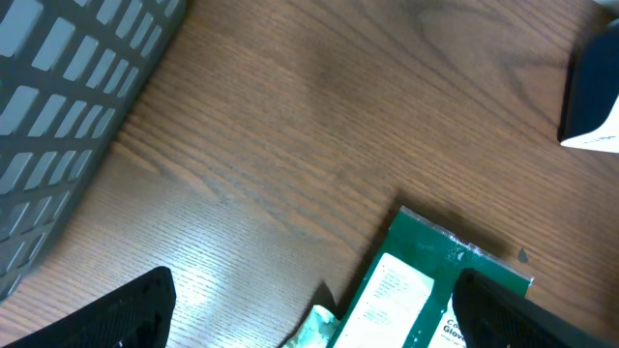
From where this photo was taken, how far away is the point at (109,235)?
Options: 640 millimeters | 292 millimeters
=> 292 millimeters
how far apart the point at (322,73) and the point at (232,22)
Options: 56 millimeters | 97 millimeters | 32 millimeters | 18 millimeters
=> 97 millimeters
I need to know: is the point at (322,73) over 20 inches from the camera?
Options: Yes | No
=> No
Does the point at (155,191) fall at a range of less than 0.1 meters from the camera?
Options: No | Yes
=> No
